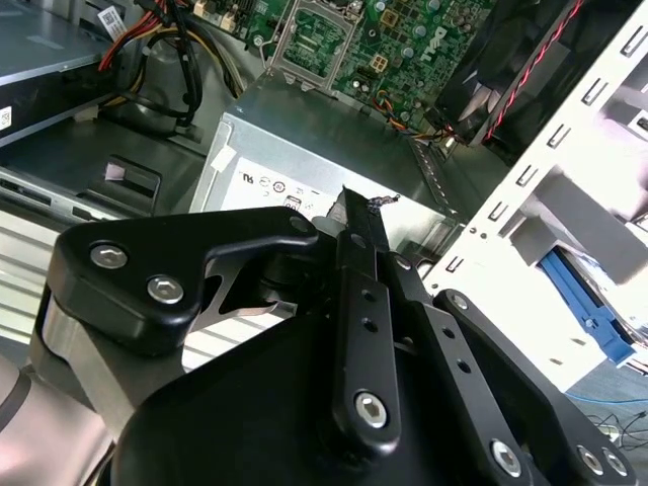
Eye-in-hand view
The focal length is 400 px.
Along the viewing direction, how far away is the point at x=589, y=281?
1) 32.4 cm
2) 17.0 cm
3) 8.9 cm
1

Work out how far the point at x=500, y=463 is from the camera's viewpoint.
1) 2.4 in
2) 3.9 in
1

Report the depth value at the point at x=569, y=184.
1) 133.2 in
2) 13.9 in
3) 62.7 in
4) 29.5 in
2

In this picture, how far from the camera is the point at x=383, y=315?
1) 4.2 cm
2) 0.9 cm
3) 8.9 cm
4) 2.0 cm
3

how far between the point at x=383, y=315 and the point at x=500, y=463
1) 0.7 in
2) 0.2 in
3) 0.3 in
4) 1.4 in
4

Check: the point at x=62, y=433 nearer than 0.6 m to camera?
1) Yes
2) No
1

